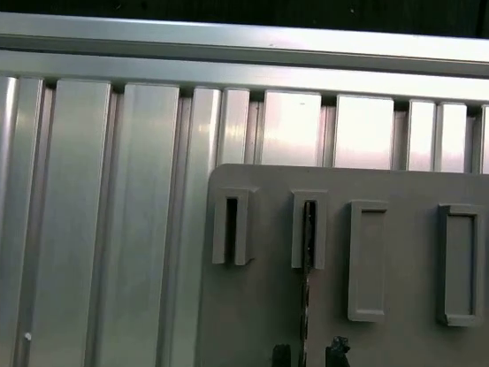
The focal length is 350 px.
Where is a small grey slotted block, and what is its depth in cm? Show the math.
Pixel: (462, 223)
Edge pixels: (460, 326), (462, 204)
Apparent span = √((462 − 460)² + (326 − 204)²) = 122 px
Physical span ≈ 5.9 cm
Distance = focal length × physical span ÷ apparent span = 350 × 5.9 ÷ 122 = 16.9 cm
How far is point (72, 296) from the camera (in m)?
0.189
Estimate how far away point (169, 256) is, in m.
0.188
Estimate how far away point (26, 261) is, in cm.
19.0
